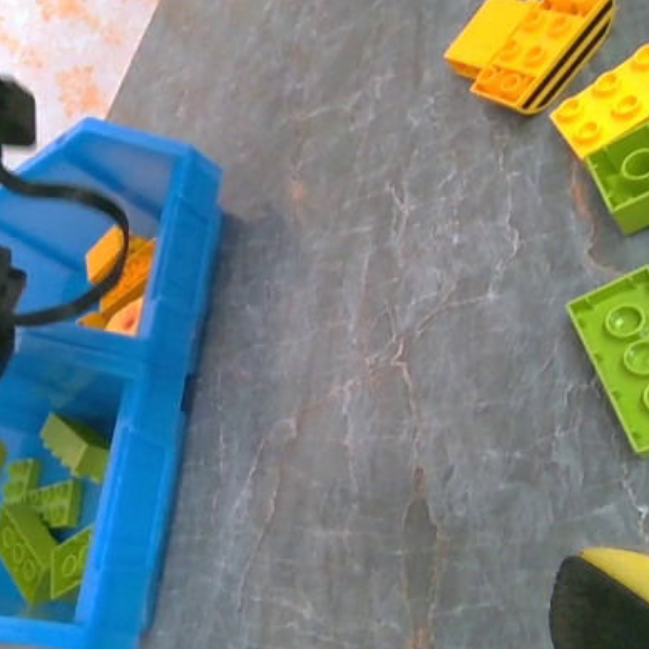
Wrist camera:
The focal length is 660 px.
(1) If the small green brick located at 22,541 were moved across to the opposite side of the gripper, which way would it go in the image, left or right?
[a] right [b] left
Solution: [a] right
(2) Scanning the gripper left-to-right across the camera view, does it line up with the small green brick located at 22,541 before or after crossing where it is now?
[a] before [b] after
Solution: [a] before
